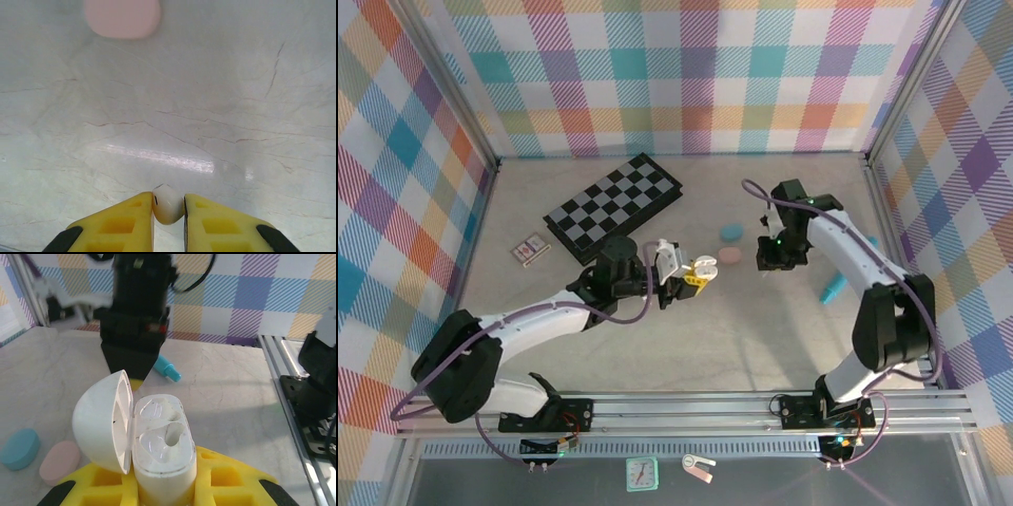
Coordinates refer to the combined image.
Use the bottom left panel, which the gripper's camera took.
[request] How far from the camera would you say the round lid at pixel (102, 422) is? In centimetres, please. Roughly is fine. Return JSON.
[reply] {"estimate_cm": 6}
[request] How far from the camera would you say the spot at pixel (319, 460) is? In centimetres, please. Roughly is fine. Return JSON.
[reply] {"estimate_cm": 31}
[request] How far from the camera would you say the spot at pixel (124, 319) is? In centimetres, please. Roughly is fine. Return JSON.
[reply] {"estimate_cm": 18}
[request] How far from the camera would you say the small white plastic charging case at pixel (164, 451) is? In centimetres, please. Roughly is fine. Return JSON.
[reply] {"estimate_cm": 6}
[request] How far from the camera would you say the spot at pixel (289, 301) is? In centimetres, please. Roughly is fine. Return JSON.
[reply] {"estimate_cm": 56}
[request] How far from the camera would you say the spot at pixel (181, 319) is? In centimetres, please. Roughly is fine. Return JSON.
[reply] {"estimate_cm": 65}
